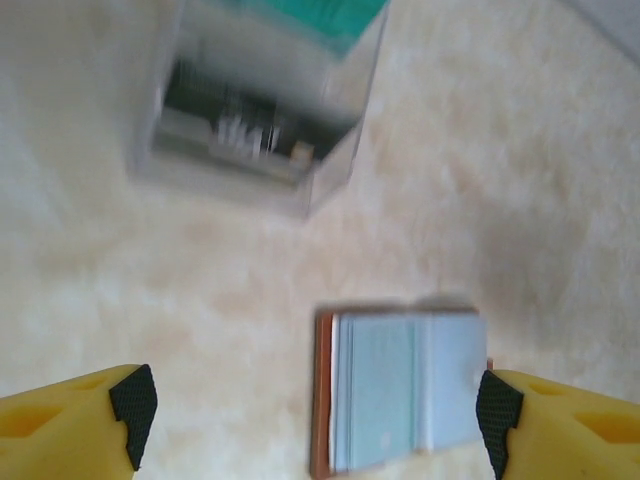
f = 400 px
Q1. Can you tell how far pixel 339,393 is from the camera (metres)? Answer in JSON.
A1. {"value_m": 0.244}

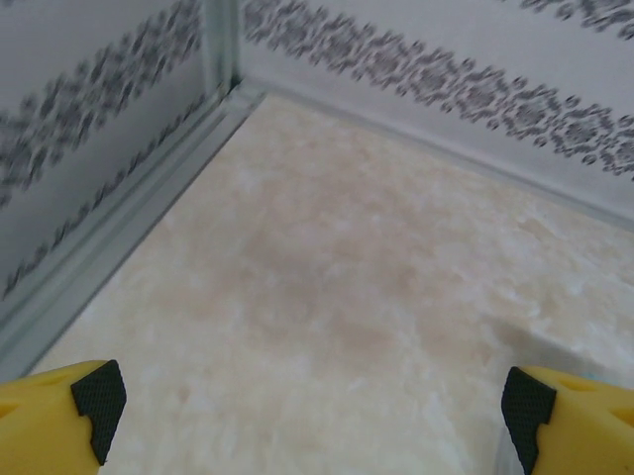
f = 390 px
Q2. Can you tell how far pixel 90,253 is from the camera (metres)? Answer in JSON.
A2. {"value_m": 0.359}

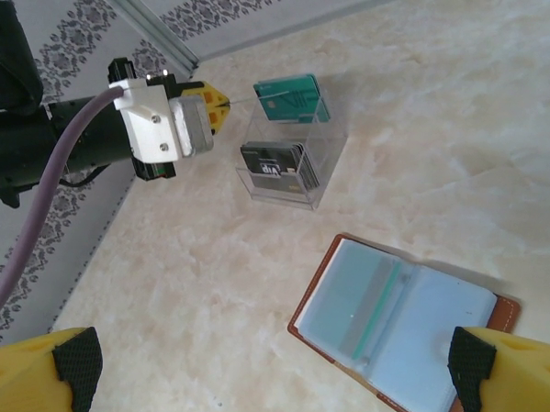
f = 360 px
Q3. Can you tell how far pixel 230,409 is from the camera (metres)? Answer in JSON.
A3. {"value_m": 0.334}

